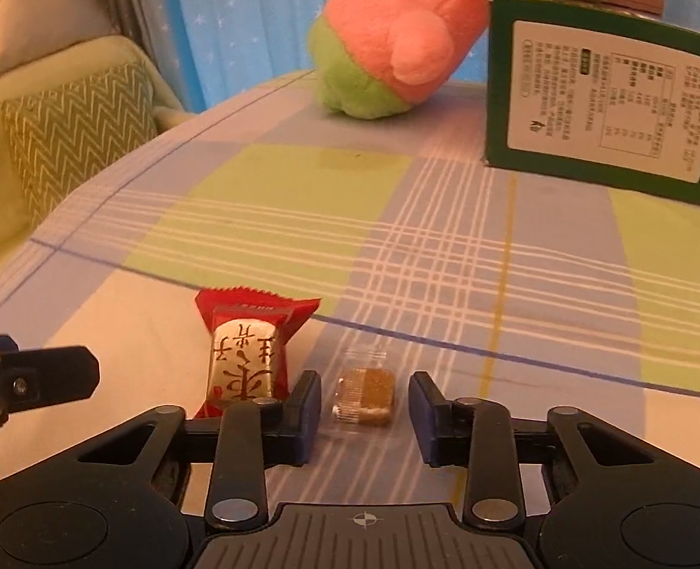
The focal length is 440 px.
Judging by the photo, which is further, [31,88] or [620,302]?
[31,88]

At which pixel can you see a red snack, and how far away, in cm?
[245,349], 15.4 cm

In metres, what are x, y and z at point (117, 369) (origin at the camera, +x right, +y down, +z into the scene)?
(-0.112, 0.041, 0.192)

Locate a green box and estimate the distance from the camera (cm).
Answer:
[621,103], 23.9 cm

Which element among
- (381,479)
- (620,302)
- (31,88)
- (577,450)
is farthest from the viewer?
(31,88)

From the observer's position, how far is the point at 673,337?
0.565 feet

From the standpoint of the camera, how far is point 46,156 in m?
0.818

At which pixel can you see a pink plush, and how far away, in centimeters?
(395, 50), 31.1 centimeters

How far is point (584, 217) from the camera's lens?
24.9 cm

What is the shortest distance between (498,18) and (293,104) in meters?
0.270

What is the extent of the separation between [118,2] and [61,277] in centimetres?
125.9

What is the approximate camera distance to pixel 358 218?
0.267m

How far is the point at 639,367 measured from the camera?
16.4 cm

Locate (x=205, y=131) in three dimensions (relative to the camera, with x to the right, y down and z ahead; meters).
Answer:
(-0.147, -0.154, 0.416)

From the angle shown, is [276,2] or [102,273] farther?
[276,2]

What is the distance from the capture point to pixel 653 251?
220 mm

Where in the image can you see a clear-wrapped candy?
(366, 391)

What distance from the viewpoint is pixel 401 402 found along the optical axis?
17.0 cm

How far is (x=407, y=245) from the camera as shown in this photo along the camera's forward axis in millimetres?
243

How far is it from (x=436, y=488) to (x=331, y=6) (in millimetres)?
400

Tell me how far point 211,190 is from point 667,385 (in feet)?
1.019
